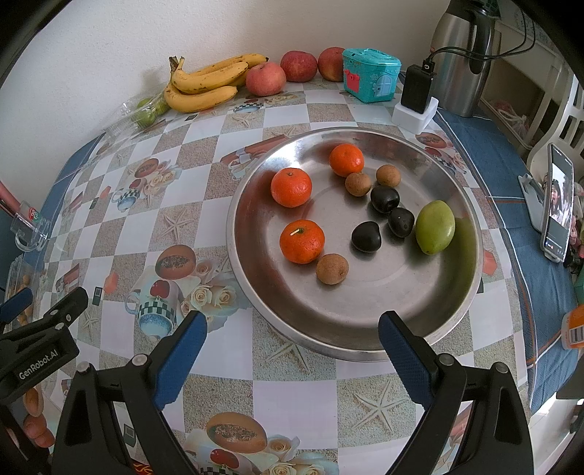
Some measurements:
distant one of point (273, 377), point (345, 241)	Point (345, 241)
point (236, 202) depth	19.4 centimeters
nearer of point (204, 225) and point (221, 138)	Point (204, 225)
